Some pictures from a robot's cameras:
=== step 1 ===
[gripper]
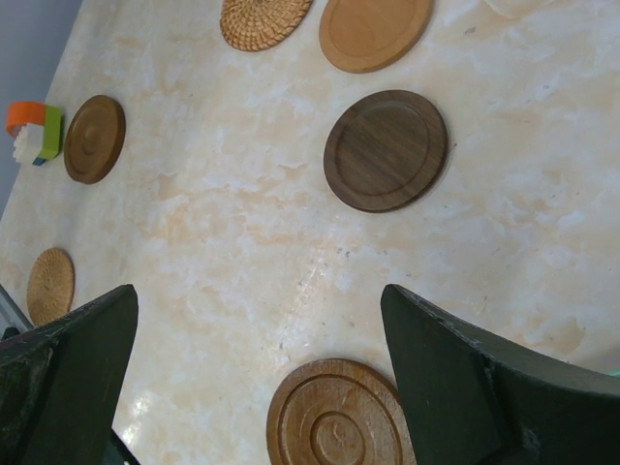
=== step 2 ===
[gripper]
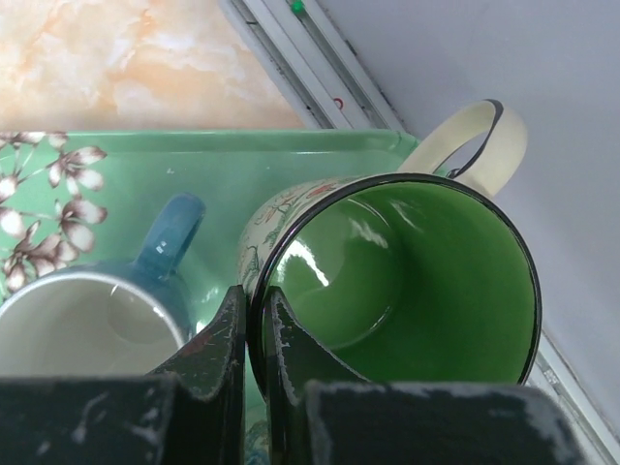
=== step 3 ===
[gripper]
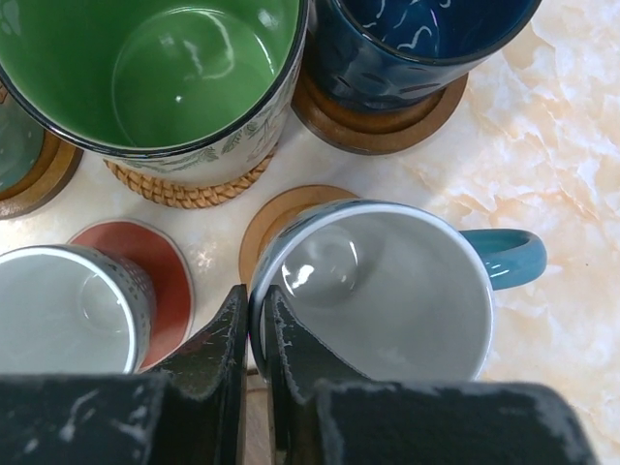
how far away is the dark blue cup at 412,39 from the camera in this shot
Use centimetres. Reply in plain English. The distance between the camera and the dark blue cup at 412,39 comes out to 24.1 cm.
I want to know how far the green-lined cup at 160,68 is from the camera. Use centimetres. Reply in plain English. The green-lined cup at 160,68 appears at a camera distance of 22.6 cm.
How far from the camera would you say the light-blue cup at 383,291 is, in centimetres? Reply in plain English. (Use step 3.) From where the picture was taken, the light-blue cup at 383,291 is about 19.0 cm away.
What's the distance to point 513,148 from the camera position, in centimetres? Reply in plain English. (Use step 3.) As far as I can tell, point 513,148 is 26.7 cm from the camera.
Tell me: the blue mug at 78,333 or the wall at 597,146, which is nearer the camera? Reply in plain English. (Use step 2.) Between the wall at 597,146 and the blue mug at 78,333, the nearer to the camera turns out to be the wall.
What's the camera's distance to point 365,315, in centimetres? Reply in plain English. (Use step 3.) The depth of point 365,315 is 19.3 cm.
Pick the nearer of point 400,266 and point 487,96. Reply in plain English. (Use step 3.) Looking at point 400,266 and point 487,96, the camera sits closer to point 400,266.
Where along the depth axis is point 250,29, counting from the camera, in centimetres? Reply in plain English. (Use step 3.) In camera coordinates, point 250,29 has a depth of 23.0 cm.
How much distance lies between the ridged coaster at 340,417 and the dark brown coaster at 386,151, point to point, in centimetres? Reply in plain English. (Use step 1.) The distance separating the ridged coaster at 340,417 and the dark brown coaster at 386,151 is roughly 18.7 cm.
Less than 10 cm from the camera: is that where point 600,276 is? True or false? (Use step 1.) False
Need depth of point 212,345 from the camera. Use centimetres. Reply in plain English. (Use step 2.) From the lens, point 212,345 is about 8.8 cm away.
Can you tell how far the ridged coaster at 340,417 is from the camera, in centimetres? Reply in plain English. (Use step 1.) The camera is separated from the ridged coaster at 340,417 by 28.7 cm.
